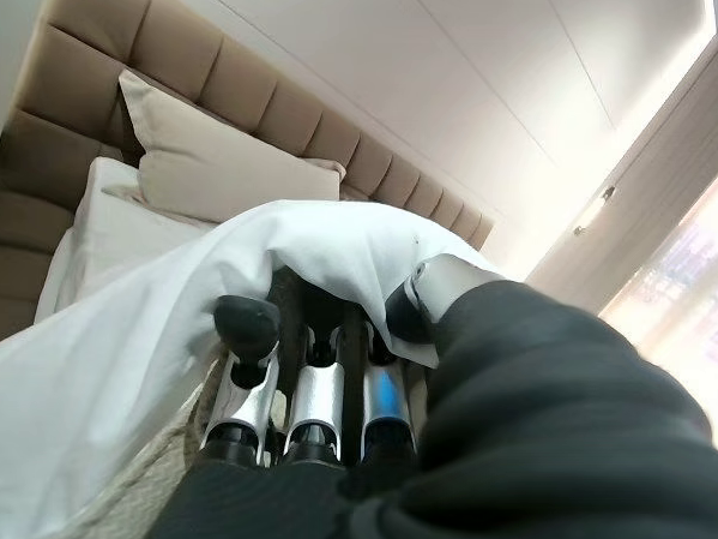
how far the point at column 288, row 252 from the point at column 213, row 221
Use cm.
94.0 centimetres.
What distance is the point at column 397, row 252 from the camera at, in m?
0.111 metres.
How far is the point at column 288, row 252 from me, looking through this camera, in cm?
10.7 centimetres.
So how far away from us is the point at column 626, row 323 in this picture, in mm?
2724 millimetres.
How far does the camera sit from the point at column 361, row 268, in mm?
108 millimetres.
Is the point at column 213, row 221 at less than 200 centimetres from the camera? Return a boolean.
True
